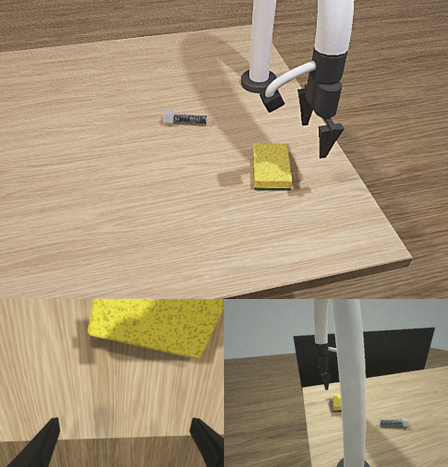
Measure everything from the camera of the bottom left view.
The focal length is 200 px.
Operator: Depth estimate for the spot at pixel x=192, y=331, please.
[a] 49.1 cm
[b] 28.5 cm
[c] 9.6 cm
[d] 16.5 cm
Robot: [d]
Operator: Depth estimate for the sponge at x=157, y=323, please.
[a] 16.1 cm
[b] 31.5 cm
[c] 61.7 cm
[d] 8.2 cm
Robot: [a]
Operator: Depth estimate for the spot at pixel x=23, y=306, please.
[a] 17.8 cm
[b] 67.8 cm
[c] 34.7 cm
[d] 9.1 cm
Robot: [a]
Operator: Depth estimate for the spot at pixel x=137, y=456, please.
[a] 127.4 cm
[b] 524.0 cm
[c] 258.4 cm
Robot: [a]
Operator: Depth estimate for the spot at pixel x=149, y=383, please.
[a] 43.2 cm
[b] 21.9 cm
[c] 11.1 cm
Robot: [b]
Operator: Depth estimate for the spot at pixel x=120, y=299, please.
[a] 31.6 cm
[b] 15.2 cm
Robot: [b]
